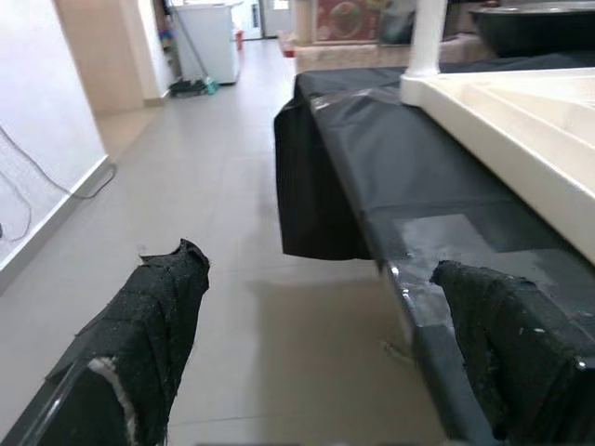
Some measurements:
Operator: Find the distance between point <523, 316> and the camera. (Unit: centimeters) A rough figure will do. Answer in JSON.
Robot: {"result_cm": 7}
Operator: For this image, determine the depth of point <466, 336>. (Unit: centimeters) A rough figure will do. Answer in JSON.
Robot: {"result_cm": 9}
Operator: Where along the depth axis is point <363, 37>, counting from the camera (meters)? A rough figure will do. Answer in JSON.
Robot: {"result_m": 1.07}
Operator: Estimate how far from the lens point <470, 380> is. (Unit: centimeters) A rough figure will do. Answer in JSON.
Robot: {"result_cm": 8}
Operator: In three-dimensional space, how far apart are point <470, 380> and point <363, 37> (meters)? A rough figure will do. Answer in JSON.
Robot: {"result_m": 1.14}
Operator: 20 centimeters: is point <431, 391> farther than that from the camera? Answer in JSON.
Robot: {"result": false}
